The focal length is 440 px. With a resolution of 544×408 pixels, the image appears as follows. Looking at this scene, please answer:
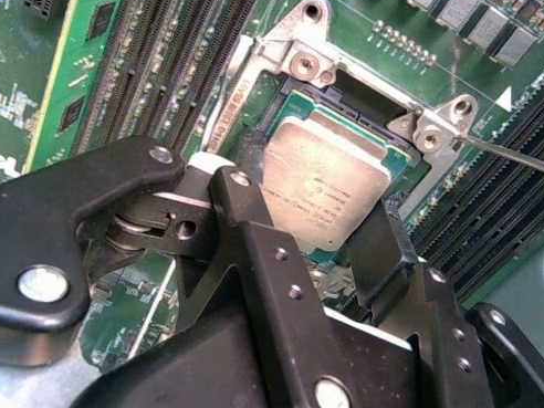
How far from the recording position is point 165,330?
0.652 ft

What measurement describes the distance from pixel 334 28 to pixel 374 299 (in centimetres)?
8.0

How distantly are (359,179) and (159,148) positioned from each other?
6.8 cm

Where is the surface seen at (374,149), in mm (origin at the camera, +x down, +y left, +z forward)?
(-17, -33, 140)

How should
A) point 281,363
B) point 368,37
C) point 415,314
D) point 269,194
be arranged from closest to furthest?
point 281,363 → point 415,314 → point 368,37 → point 269,194

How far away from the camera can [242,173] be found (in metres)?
0.114

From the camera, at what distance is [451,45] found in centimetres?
12.8

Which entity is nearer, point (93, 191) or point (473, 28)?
point (93, 191)

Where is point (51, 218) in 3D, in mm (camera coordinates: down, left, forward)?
(2, 36, 72)

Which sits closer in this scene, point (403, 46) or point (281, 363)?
point (281, 363)

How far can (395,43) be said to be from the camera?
12.9cm

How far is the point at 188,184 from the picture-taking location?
0.361 ft

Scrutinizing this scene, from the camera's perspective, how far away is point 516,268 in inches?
6.71

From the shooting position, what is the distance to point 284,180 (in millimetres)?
146

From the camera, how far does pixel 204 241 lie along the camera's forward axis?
109 millimetres

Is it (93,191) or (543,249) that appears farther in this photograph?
(543,249)

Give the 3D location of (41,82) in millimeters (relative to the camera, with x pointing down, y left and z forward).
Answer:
(-39, 74, 141)

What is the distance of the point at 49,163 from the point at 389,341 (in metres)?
0.109

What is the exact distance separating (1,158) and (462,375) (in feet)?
0.524

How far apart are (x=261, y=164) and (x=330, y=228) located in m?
0.041

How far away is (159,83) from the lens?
0.447 feet

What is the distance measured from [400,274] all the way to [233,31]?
0.277 feet

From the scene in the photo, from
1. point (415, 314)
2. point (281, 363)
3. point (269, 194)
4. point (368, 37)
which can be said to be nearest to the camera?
point (281, 363)
